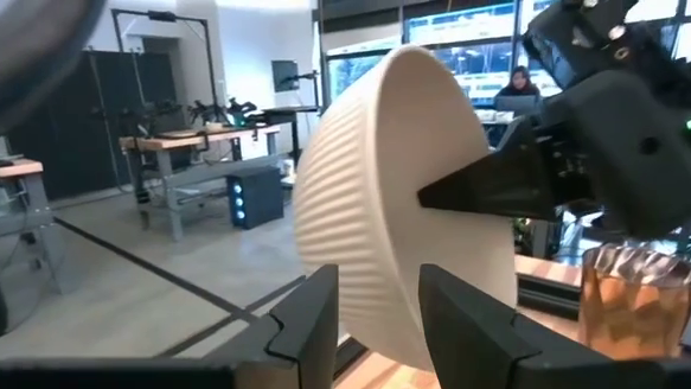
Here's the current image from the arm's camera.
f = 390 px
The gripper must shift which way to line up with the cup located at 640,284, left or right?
right
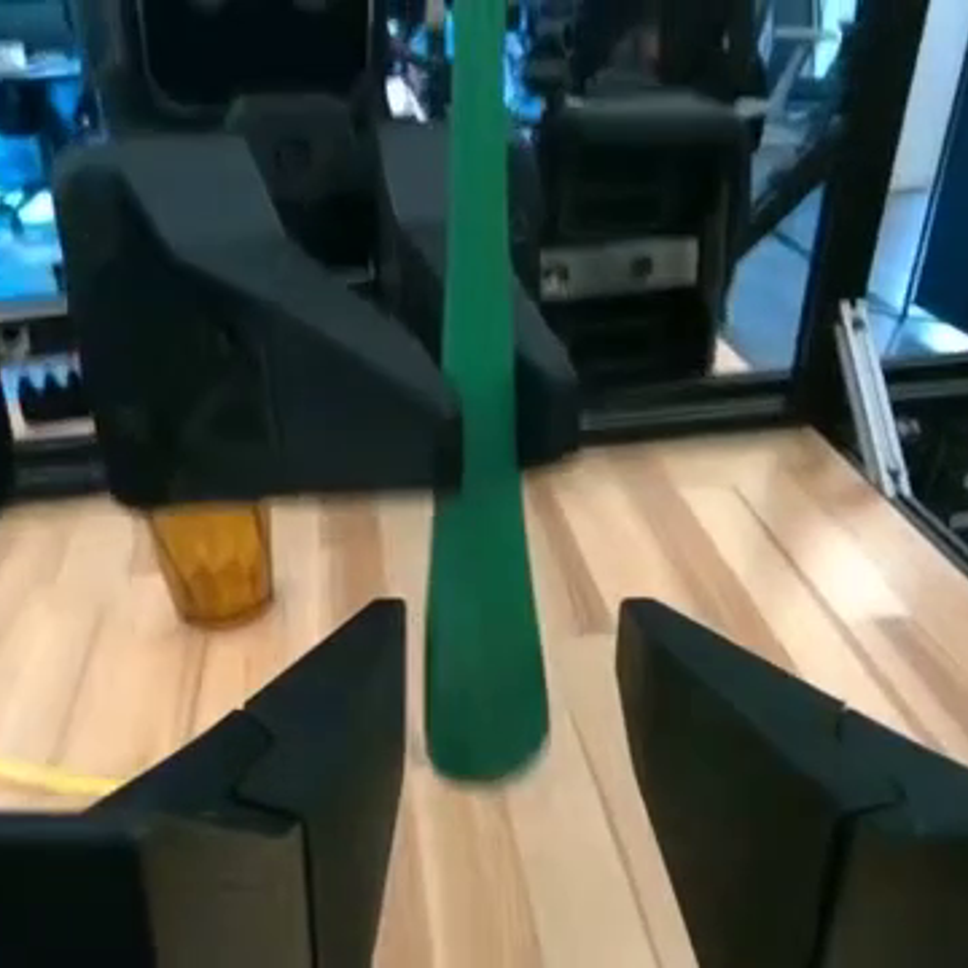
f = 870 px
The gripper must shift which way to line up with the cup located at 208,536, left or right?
left
